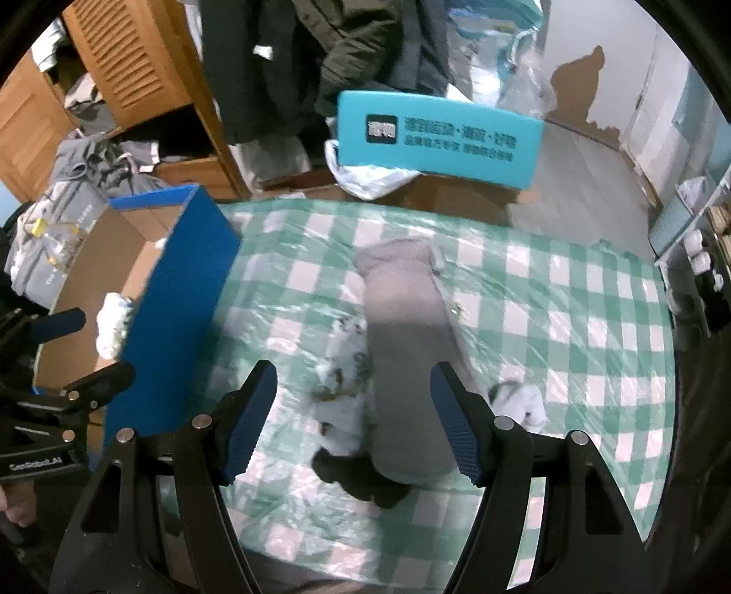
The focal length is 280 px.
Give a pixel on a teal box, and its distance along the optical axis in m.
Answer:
(439, 137), 0.381 m

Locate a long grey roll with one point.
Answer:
(407, 366)

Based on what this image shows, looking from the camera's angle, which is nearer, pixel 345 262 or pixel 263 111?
pixel 345 262

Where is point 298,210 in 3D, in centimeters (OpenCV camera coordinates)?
(-6.9, -10.5, 33.3)

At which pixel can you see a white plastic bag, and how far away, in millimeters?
(366, 176), 446 millimeters

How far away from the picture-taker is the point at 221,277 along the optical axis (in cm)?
30.7

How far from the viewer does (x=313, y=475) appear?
0.711 ft

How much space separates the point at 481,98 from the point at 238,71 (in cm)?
44.0

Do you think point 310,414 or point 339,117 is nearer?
point 310,414

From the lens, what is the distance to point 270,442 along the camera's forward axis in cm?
23.0

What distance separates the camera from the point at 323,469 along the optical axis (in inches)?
7.62

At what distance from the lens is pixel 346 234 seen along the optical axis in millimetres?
319

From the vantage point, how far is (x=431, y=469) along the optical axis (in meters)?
0.178

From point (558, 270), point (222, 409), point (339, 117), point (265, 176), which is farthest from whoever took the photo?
point (265, 176)

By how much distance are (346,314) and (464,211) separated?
374 millimetres

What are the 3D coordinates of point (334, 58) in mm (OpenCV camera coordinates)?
(-31, -364, 319)

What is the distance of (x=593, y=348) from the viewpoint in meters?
0.234

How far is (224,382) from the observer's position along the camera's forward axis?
0.829 ft

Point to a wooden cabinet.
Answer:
[128, 69]

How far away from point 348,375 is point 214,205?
226 mm

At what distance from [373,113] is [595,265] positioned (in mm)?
388
